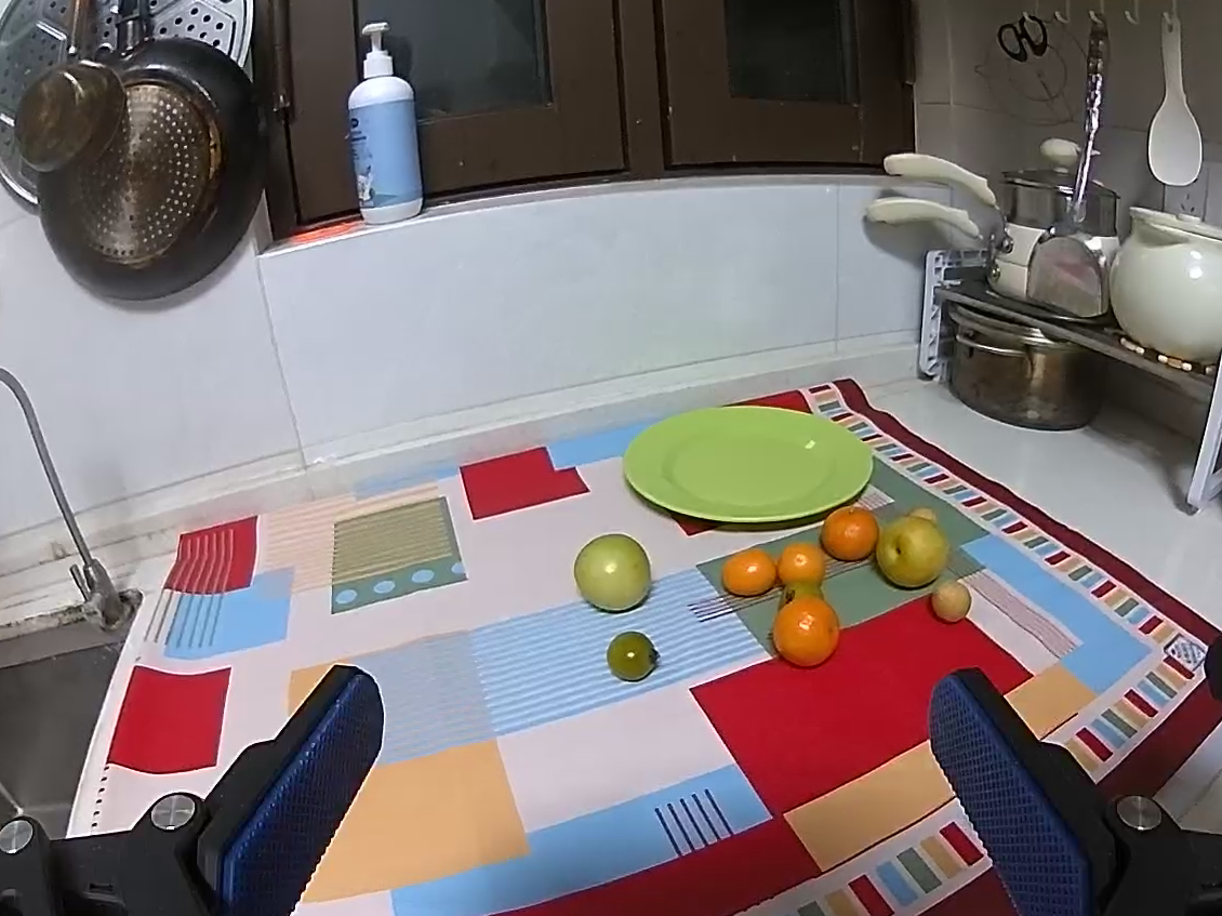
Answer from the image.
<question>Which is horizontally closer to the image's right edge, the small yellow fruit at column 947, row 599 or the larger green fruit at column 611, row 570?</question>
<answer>the small yellow fruit</answer>
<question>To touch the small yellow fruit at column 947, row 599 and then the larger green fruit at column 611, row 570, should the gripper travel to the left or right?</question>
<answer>left</answer>
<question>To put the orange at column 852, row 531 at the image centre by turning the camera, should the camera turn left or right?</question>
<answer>right</answer>
